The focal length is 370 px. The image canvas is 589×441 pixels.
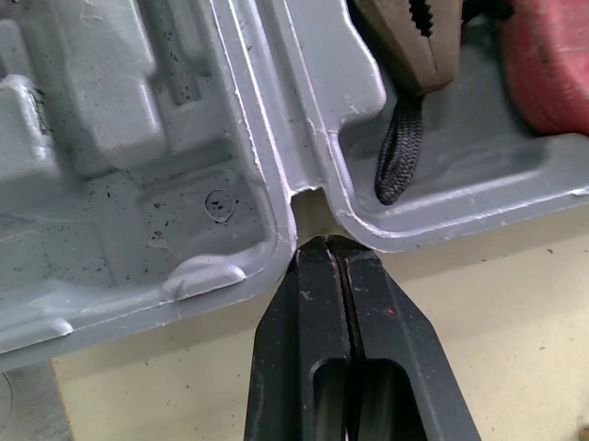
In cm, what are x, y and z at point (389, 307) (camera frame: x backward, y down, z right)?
(-6.8, 1.6, 1.8)

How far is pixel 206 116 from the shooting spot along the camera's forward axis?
0.088 m

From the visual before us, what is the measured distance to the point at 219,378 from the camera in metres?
0.103

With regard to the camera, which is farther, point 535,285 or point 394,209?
point 535,285

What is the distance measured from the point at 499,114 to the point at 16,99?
11.8 cm

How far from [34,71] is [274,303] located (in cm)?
8.2

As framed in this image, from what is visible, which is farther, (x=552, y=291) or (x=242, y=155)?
(x=552, y=291)

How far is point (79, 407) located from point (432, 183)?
11.4 cm

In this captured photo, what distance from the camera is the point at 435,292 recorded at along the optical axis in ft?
0.331

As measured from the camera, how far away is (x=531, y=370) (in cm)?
10.3

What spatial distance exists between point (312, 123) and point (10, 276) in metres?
0.092

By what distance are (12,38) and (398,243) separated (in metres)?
0.105

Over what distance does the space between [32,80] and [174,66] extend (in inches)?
1.42

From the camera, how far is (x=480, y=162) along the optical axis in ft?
0.293

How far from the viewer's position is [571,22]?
2.97 inches

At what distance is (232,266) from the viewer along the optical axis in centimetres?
7.9

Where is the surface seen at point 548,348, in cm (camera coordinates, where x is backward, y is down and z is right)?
(-10.3, 3.6, 7.2)

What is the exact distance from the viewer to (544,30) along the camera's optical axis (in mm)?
78

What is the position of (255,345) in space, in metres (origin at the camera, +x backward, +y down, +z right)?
(-0.062, 0.021, -0.007)

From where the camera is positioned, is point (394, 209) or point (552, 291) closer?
point (394, 209)

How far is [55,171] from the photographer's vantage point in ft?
0.296
